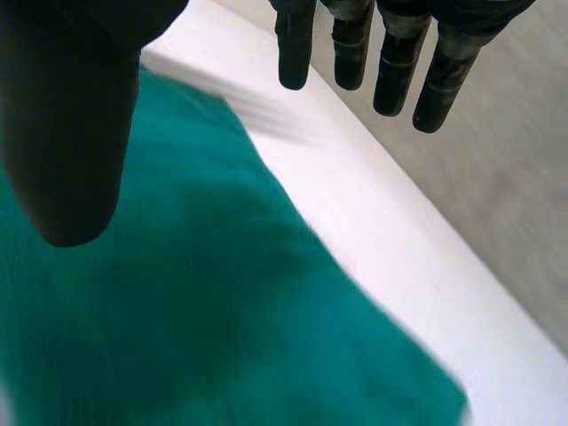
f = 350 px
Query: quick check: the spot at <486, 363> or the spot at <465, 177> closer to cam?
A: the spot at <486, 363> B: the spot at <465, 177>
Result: A
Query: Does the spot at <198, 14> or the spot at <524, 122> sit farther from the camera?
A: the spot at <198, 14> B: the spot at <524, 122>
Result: A
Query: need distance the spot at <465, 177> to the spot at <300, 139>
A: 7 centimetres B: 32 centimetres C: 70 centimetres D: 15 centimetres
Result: B
